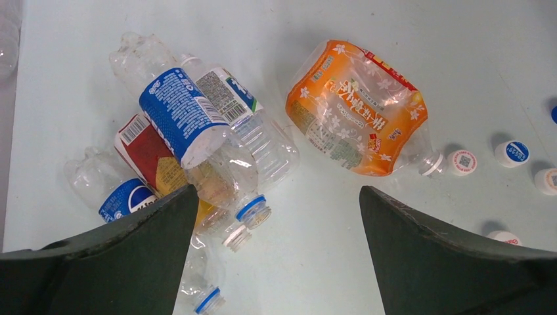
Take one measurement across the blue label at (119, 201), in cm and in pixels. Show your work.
Actual size ≈ 5.7 cm
Endpoints: (98, 212), (147, 188)
Apparent size = sqrt((147 - 98)^2 + (212 - 188)^2) = 55 px
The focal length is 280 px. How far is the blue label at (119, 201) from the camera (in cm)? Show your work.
Depth = focal length * actual size / apparent size = 280 * 5.7 / 55 = 29.0 cm
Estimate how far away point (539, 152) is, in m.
0.33
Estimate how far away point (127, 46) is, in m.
0.28
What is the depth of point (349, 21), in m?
0.40
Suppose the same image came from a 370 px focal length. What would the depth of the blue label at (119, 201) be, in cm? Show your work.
Depth = focal length * actual size / apparent size = 370 * 5.7 / 55 = 38.3 cm
